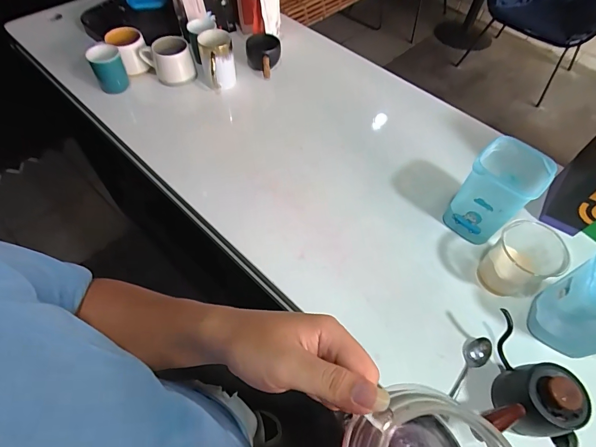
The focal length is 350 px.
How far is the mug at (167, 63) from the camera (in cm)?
79.6
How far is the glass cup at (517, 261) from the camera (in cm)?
53.5
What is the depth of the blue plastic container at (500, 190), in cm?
57.0
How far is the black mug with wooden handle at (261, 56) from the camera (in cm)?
83.6
